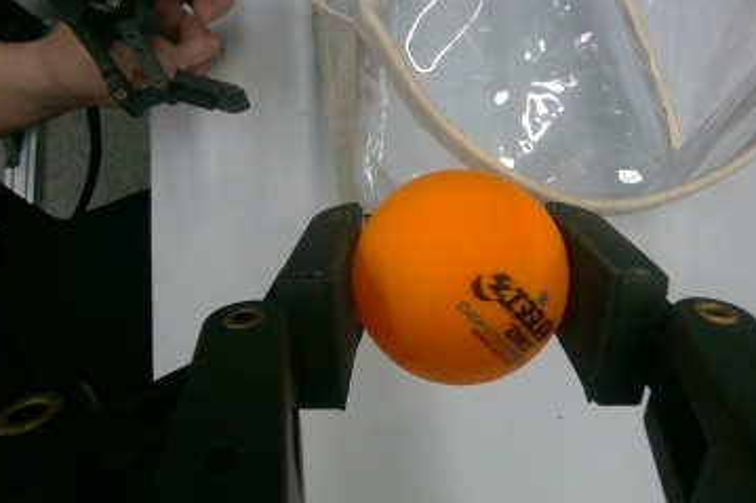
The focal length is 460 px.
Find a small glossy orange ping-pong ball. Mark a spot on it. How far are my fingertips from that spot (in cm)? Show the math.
Where the fingertips would meet: pixel (456, 276), depth ≈ 11.2 cm
Small glossy orange ping-pong ball: pixel (462, 268), depth ≈ 8.3 cm
Ahead = object depth − fingertip depth = 8.3 − 11.2 = -2.9 cm
Right of the fingertips ≈ -0.1 cm
Down from the fingertips ≈ -0.3 cm
Straight-line distance = √(ahead² + right² + down²) = √((-2.9)² + (-0.1)² + (-0.3)²) = 2.9 cm
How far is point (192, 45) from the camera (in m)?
0.341
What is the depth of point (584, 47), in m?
0.349
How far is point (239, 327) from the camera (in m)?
0.072
